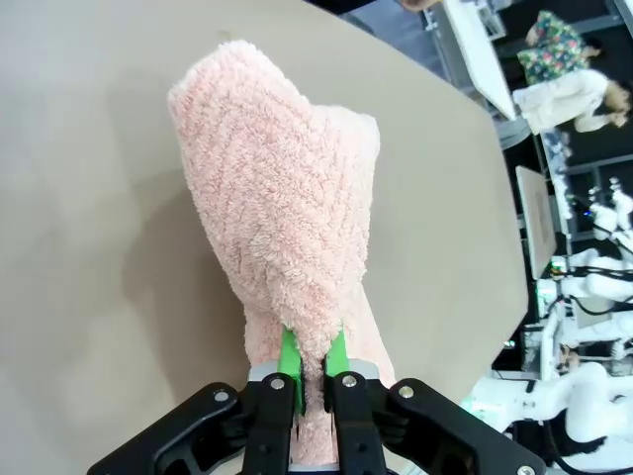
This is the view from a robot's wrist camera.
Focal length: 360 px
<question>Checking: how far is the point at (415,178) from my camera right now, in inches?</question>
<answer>19.5 in</answer>
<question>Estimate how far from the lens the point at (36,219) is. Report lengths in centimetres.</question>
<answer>16.7 cm</answer>
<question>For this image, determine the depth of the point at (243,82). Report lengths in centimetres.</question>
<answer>11.9 cm</answer>
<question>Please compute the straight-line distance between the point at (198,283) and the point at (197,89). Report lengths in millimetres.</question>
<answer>154 mm</answer>
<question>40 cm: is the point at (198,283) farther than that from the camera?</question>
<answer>no</answer>
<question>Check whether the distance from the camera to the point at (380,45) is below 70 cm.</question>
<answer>yes</answer>
